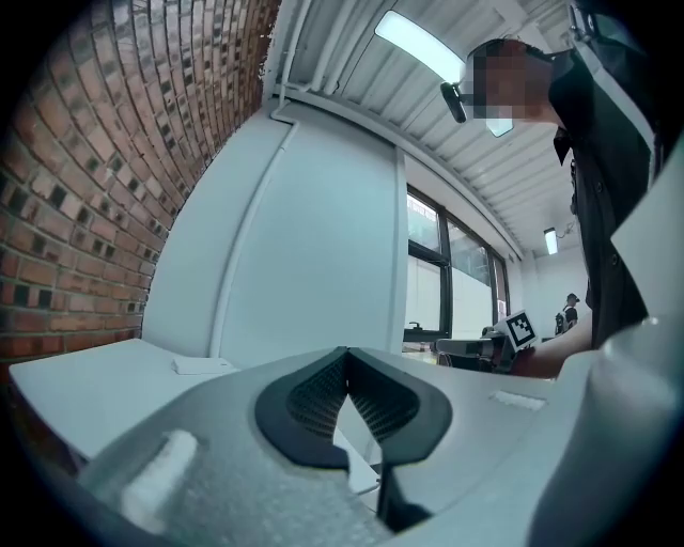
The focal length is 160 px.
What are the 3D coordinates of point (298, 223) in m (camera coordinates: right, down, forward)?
(-0.242, -0.240, 0.834)

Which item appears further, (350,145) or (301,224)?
(350,145)

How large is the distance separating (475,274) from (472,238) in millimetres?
649

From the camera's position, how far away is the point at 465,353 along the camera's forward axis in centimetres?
22.5

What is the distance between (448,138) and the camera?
1300 millimetres

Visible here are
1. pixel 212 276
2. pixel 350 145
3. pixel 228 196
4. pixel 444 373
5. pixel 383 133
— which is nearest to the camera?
pixel 444 373

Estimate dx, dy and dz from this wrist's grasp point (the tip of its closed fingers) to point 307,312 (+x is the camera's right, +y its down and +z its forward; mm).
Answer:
(-184, 160, 645)

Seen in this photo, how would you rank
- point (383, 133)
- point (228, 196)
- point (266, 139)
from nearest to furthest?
point (228, 196) < point (266, 139) < point (383, 133)

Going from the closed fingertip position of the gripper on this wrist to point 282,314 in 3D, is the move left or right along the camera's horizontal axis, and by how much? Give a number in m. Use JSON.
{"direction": "left", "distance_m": 0.291}

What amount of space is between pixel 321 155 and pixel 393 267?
0.93 meters

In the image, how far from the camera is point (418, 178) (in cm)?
165.4

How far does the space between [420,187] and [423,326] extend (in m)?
1.61

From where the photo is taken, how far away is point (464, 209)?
1.92 metres

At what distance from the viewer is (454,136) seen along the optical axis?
1252mm

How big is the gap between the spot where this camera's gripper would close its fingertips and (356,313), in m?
0.77

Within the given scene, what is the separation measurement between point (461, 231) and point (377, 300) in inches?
86.50

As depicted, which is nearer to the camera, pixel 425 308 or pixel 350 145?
pixel 350 145

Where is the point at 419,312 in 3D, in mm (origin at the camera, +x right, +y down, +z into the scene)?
(735, 431, 1461)

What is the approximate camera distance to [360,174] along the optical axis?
3.626 ft

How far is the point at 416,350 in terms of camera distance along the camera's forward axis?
1397 millimetres

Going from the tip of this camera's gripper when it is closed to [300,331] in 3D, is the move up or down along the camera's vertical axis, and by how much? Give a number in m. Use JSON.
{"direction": "down", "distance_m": 0.247}

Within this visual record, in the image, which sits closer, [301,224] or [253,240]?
[253,240]

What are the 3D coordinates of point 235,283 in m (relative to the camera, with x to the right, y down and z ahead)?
(-0.489, 0.070, 0.652)

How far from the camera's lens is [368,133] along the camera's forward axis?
1.31 metres

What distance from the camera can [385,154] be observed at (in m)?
1.31

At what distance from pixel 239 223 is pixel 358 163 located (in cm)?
96.0

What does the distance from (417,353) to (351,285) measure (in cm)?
112.9
